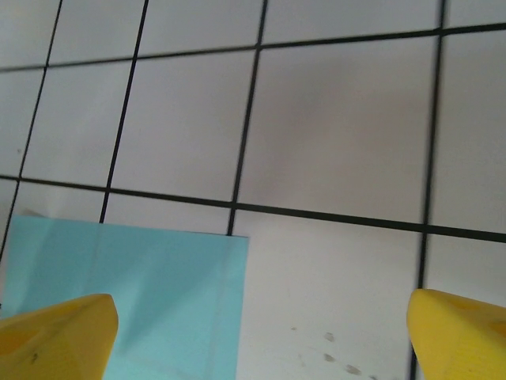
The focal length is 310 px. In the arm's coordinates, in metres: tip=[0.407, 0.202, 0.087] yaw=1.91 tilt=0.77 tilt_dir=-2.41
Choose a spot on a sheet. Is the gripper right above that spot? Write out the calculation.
Sheet: pixel (158, 301)
Where the gripper would land: (309, 291)
Gap right in the image ≈ -0.094 m
Gap up in the image ≈ -0.007 m
Image right, in the arm's axes = (cos(yaw), sin(yaw)) = (cos(1.91), sin(1.91)) = (-0.333, 0.943)
Image up, in the arm's axes = (-sin(yaw), cos(yaw)) = (-0.943, -0.333)
Move = gap right · image right + gap up · image up = -0.094 · (-0.333, 0.943) + (-0.007) · (-0.943, -0.333) = (0.038, -0.086) m
Target = tip + move = (0.407, 0.202) + (0.038, -0.086) = (0.445, 0.116) m
Length of the move = √(0.038² + (-0.086)²) = 0.094 m
Lined up (within 0.02 m)? 0.094 ≥ 0.02, so no
